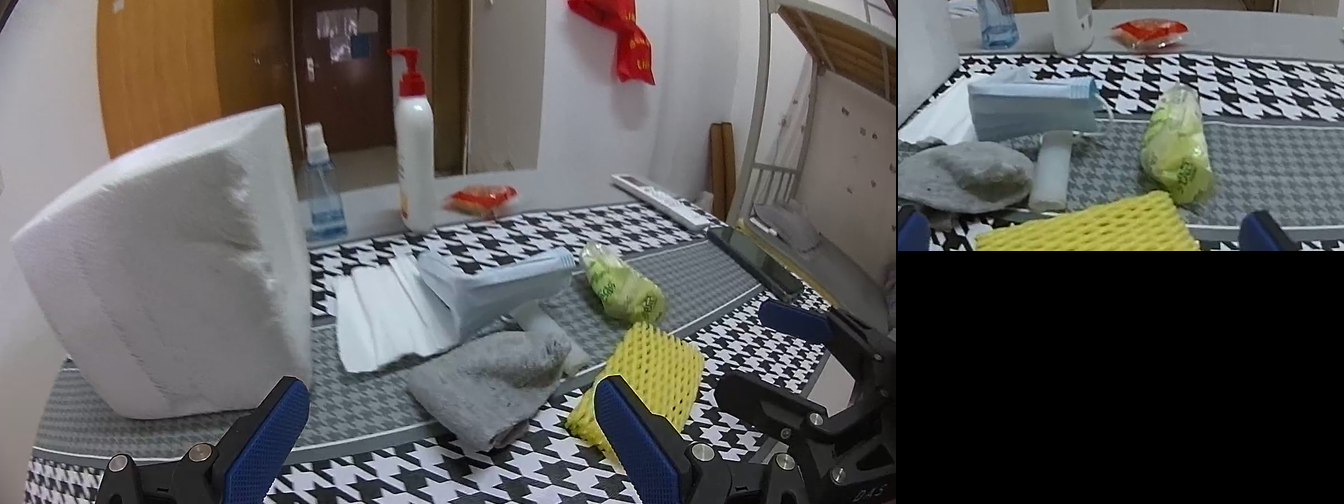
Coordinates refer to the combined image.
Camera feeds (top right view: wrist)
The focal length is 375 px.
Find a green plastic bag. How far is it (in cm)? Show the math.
Location: (1177, 149)
Opposite edges: (1139, 152), (1206, 140)
Apparent span = √((1206 − 1139)² + (152 − 140)²) = 68 px
True span ≈ 4.1 cm
Depth = focal length × true span / apparent span = 375 × 4.1 / 68 = 22.6 cm
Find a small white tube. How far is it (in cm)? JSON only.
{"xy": [1052, 171], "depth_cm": 23.9}
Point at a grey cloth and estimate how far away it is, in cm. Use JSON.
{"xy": [961, 174], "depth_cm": 21.8}
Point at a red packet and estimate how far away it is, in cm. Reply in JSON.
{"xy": [1149, 34], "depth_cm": 39.4}
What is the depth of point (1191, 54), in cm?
38.9
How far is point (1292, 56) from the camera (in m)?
0.37
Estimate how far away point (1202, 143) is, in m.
0.22
